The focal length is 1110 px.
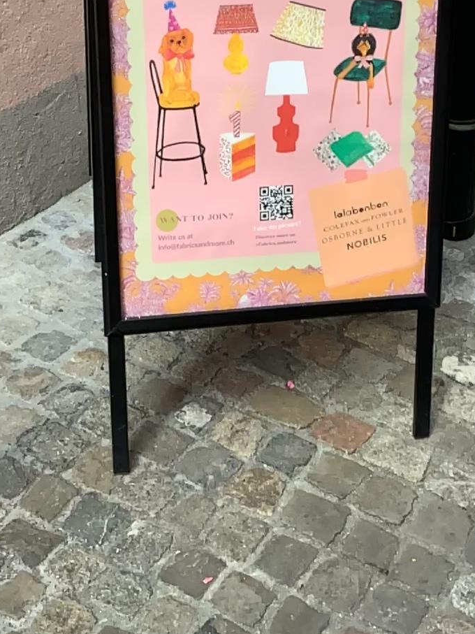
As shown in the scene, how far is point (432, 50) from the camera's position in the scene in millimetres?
2299

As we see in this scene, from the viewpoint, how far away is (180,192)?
1940mm

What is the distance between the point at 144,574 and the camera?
1.90m

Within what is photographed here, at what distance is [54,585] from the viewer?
1.87 meters

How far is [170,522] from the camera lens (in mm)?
2000

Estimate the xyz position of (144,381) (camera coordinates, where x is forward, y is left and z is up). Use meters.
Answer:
(2.29, 0.19, -0.13)

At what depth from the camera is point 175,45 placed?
185cm

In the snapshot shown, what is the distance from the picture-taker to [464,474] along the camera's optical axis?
2.13 m

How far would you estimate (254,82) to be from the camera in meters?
1.90

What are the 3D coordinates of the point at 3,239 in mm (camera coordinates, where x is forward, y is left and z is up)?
(2687, 568, 187)

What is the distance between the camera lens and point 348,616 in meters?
1.85

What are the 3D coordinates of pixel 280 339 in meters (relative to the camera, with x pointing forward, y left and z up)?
(2.45, -0.09, -0.05)
